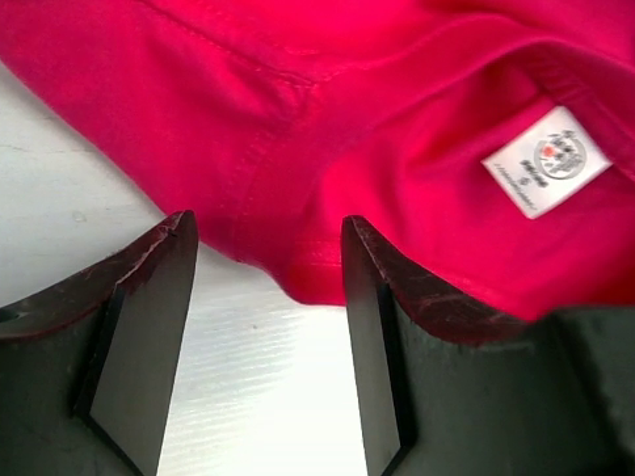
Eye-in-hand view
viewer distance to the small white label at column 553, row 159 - 17 centimetres
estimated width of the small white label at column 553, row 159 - 3 centimetres
